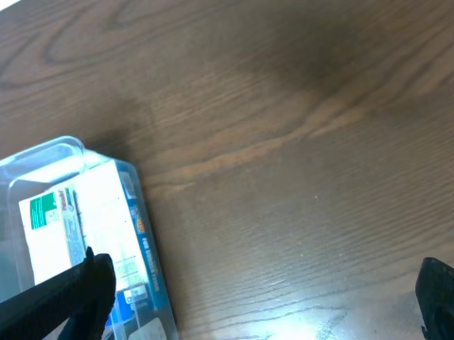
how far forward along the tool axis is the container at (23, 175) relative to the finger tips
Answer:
Approximately 0.215 m.
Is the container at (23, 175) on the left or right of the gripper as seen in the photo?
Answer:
Left, that's it.
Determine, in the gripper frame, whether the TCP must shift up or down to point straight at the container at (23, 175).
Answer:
It's down.
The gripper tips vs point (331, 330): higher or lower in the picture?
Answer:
The gripper tips are higher in the picture.
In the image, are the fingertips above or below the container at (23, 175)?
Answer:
In the image, the fingertips are below the container at (23, 175).
